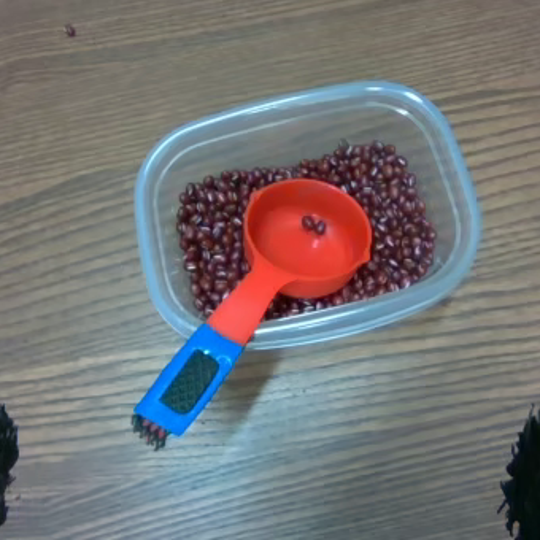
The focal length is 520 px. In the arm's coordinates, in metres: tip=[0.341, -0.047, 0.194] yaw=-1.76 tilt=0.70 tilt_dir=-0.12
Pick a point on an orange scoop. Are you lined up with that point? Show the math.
Orange scoop: at (278, 248)
Going straight down, the gripper lands at: (290, 409)
Gap right in the image ≈ -0.005 m
Gap up in the image ≈ 0.084 m
Image right, in the arm's axes = (cos(yaw), sin(yaw)) = (cos(-1.76), sin(-1.76)) = (-0.188, -0.982)
Image up, in the arm's axes = (-sin(yaw), cos(yaw)) = (0.982, -0.188)
Move = gap right · image right + gap up · image up = -0.005 · (-0.188, -0.982) + 0.084 · (0.982, -0.188) = (0.083, -0.011) m
Goal = tip + move = (0.341, -0.047) + (0.083, -0.011) = (0.424, -0.058) m
Distance to move = √(0.083² + (-0.011)²) = 0.084 m
Lined up (within 0.02 m)? 0.084 ≥ 0.02, so no
